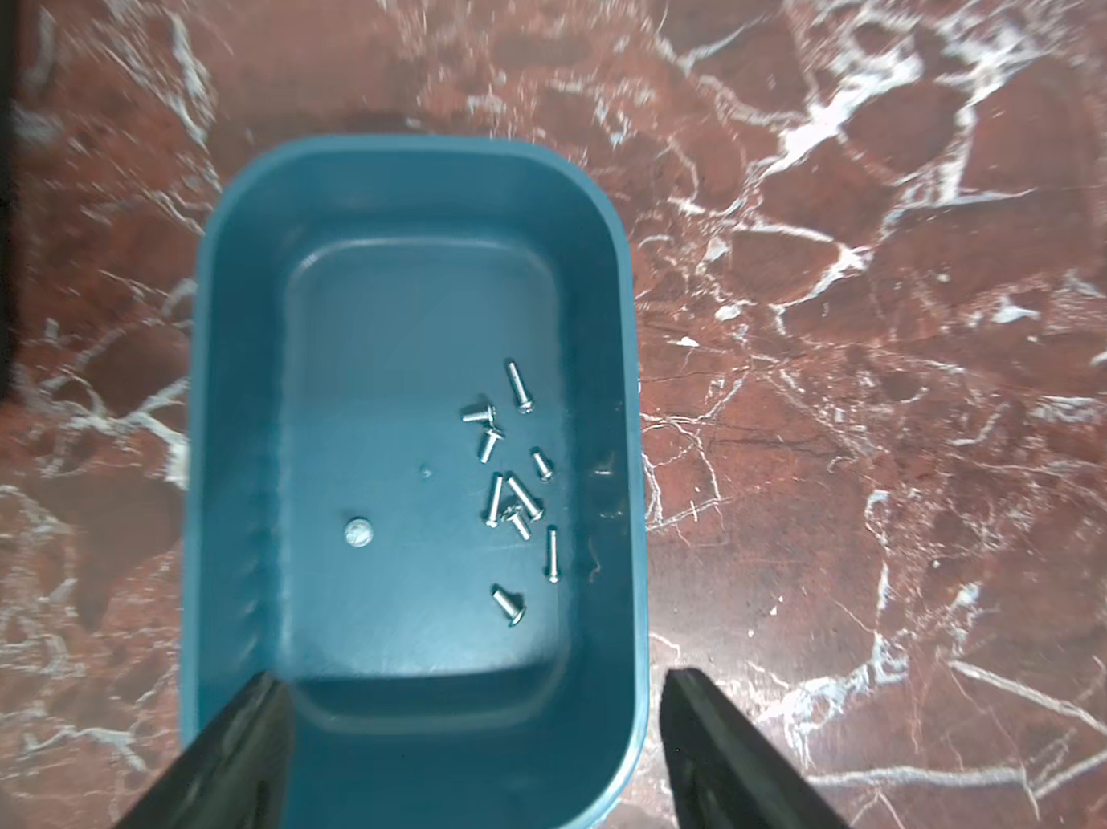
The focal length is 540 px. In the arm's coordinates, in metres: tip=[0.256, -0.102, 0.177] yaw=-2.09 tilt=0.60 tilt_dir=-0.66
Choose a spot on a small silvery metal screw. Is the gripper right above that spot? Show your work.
Small silvery metal screw: pixel (521, 396)
Spot straight below the gripper: (442, 548)
Offset right in the image ≈ 0.039 m
Offset up in the image ≈ 0.067 m
Image right, in the arm's axes = (cos(yaw), sin(yaw)) = (cos(-2.09), sin(-2.09)) = (-0.496, -0.868)
Image up, in the arm's axes = (-sin(yaw), cos(yaw)) = (0.868, -0.496)
Move = offset right · image right + offset up · image up = 0.039 · (-0.496, -0.868) + 0.067 · (0.868, -0.496) = (0.039, -0.067) m
Goal = tip + move = (0.256, -0.102) + (0.039, -0.067) = (0.295, -0.169) m
Length of the move = √(0.039² + (-0.067)²) = 0.078 m
Lined up (within 0.02 m)? 0.078 ≥ 0.02, so no
